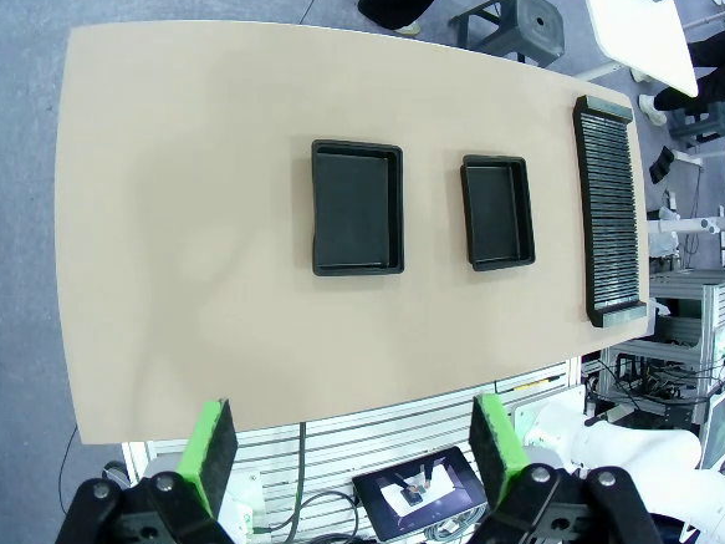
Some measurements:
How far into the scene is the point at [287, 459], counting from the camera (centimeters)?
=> 76.9 cm
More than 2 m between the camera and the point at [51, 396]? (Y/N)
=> N
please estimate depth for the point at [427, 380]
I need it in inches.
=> 28.2 in
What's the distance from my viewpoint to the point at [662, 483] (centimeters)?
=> 59.7 cm
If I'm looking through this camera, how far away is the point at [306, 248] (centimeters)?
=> 63.1 cm
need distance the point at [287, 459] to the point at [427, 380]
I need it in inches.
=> 11.8 in
